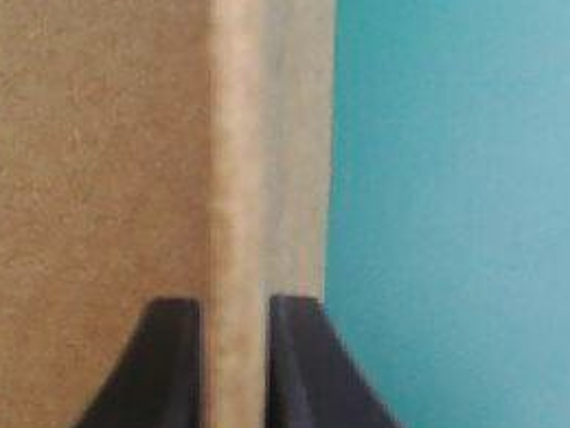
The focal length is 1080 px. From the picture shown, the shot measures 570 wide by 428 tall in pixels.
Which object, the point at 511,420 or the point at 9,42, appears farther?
the point at 511,420

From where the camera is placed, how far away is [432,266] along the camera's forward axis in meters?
0.446

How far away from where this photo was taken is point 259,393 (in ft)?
0.329

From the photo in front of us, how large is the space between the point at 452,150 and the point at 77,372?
294 millimetres

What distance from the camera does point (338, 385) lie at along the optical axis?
10.0 cm

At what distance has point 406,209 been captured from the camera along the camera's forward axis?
456mm

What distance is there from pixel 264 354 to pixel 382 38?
39.7 centimetres

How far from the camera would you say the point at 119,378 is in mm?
99

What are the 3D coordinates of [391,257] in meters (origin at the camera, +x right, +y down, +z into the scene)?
(0.043, 0.017, 0.450)

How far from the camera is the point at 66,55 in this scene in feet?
0.597

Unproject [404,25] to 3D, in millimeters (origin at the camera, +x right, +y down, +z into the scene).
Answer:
(54, -85, 486)

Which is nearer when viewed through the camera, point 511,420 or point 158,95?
point 158,95

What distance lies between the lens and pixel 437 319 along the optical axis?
1.437ft

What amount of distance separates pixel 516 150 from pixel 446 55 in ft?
0.176

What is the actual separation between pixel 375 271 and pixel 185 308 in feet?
1.108

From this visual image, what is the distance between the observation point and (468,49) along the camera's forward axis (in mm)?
476

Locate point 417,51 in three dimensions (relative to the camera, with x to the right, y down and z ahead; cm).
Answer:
(5.9, -7.2, 48.1)

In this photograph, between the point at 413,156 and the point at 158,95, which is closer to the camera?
the point at 158,95

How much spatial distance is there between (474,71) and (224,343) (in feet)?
1.282

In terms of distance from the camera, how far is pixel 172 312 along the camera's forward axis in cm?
11.4

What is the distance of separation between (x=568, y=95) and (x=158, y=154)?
31.3 centimetres
